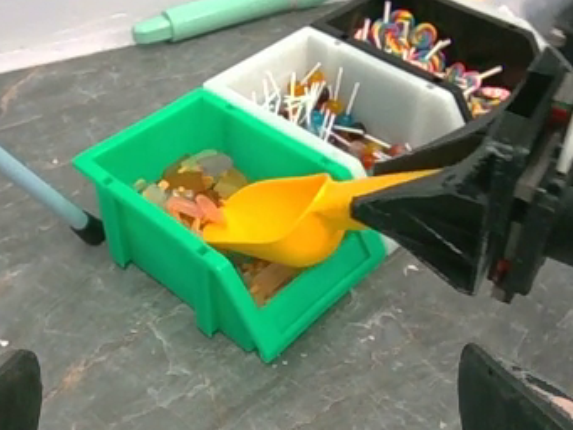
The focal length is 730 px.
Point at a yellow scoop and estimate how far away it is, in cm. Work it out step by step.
Pixel: (286, 227)
Edge pixels: (317, 175), (320, 262)
Size in pixels = sqrt((320 - 317)**2 + (262 - 175)**2) = 87 px
True size ~ 5.2 cm
Distance = focal length * true size / size in pixels = 730 * 5.2 / 87 = 43.6 cm
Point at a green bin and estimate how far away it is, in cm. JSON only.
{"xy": [197, 123], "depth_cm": 53.4}
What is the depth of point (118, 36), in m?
0.726
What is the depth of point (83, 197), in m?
0.572
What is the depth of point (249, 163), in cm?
53.3
